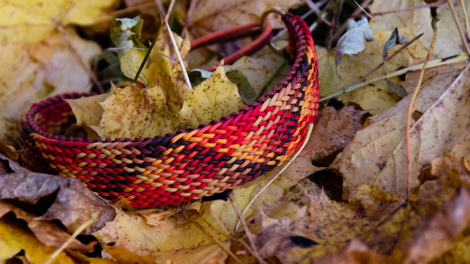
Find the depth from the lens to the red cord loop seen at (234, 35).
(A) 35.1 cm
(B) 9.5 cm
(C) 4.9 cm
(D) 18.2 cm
A
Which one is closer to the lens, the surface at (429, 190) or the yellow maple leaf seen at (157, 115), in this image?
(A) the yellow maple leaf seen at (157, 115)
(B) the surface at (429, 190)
B
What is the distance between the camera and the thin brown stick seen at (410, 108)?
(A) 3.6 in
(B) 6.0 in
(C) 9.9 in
C
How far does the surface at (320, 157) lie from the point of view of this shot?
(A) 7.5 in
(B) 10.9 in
B
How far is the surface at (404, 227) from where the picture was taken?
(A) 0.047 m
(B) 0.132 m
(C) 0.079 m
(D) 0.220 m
D
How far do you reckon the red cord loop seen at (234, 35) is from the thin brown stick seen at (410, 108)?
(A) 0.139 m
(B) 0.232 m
A
